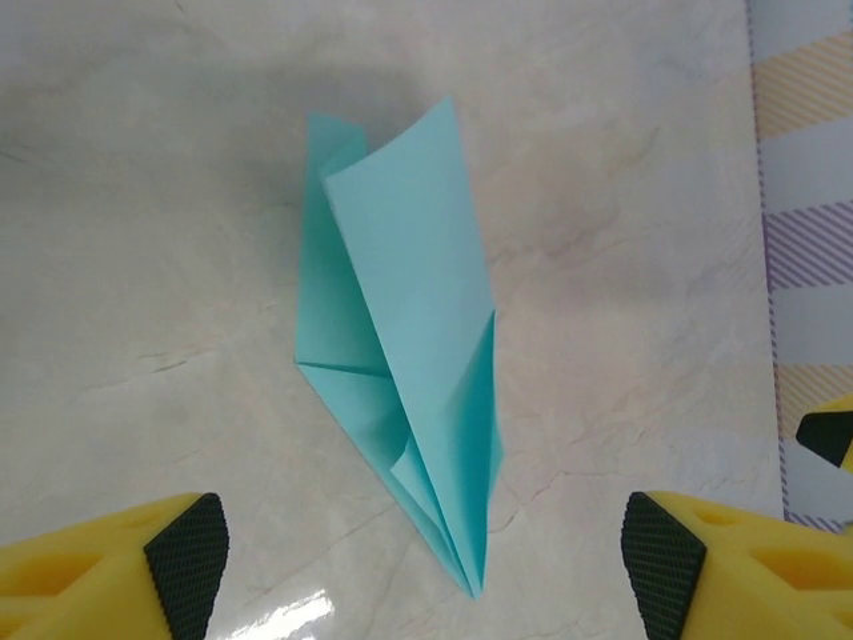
How far away is the thin turquoise paper sheet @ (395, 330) from the hand's fingertips? A rough figure will do. Write numbers in words.
Answer: Eight centimetres
